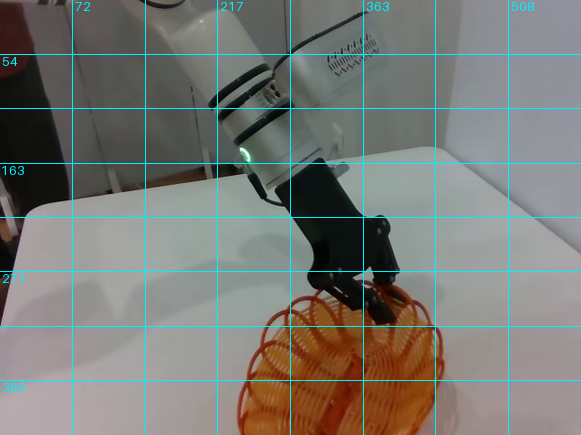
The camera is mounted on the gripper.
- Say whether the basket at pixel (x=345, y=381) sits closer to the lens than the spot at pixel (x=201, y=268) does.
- yes
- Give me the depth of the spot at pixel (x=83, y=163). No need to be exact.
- 6 ft
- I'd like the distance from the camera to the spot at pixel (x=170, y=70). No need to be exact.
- 6 ft
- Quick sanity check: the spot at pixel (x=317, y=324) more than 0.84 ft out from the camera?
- yes
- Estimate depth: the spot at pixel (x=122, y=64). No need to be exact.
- 6 ft
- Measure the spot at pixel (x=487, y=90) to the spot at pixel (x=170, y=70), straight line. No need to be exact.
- 4 ft
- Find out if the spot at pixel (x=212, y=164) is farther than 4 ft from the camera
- yes
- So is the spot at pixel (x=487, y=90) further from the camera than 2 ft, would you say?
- yes
